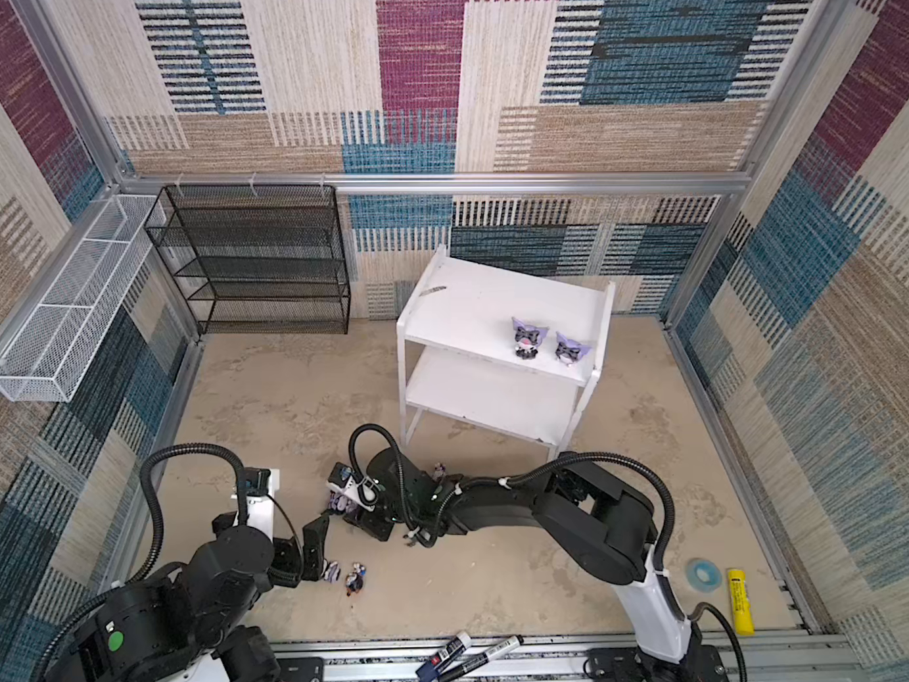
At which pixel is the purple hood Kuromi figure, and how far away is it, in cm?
(567, 351), 68.0 cm
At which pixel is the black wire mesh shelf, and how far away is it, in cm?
(249, 267), 114.0 cm
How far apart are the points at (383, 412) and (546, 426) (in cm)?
36.5
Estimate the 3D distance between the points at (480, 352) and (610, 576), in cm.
33.1
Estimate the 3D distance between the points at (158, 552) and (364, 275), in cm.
78.0
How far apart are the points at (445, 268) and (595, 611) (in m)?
0.62
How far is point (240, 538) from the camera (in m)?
0.49
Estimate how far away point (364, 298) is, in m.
1.22
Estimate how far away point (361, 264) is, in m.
1.15
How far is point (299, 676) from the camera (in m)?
0.75
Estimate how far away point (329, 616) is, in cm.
81.4
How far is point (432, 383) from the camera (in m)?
0.92
